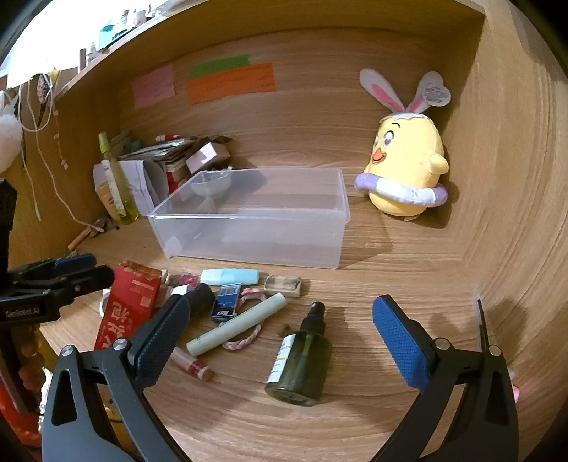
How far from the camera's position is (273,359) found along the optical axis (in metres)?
0.18

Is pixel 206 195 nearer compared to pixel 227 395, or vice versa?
pixel 227 395

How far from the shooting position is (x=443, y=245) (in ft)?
0.90

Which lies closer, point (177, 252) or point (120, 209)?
point (177, 252)

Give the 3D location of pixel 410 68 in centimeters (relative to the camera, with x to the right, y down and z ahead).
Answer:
(25.4, -32.5, 27.5)

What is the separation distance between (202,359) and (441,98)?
1.578ft

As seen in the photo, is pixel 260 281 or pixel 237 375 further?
pixel 260 281

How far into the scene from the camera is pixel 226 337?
7.28 inches

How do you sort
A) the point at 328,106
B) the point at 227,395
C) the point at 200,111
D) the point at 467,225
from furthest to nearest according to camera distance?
the point at 200,111 → the point at 328,106 → the point at 467,225 → the point at 227,395

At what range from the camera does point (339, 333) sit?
0.19 m

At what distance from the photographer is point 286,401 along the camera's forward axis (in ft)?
0.45

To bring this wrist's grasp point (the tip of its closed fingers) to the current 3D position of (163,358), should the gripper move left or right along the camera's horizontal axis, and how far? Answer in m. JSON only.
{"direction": "left", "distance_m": 0.050}

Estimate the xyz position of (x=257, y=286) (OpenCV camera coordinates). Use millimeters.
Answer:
(-26, 60, 254)

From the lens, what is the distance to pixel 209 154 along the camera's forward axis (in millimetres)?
407

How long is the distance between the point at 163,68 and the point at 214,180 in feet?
1.12

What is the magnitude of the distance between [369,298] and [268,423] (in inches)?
6.48

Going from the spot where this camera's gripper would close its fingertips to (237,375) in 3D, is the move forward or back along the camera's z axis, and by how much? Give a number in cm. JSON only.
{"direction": "forward", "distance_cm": 3.6}

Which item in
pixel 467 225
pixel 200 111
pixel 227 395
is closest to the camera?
pixel 227 395

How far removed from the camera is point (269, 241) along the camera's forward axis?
25.6cm

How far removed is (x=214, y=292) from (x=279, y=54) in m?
0.44

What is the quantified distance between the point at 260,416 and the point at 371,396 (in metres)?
0.09

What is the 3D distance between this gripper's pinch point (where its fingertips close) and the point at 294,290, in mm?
106

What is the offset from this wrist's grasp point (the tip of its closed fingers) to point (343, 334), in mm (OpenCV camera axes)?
(61, 59, 62)

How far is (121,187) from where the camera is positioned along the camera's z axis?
381mm

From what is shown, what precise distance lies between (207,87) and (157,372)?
0.51m

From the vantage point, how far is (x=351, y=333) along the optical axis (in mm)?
190

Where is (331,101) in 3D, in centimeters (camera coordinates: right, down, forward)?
(10.1, -26.4, 36.6)
